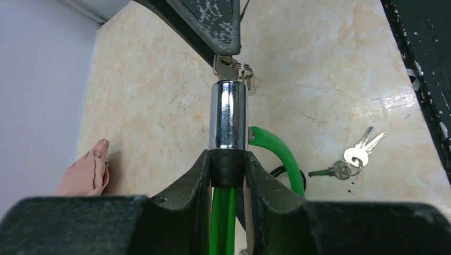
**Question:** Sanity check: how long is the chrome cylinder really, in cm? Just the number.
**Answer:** 3.7

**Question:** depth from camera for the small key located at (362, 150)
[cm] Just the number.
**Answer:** 22.8

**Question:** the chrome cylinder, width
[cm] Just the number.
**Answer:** 2.0

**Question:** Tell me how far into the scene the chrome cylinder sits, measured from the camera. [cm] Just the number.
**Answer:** 12.4

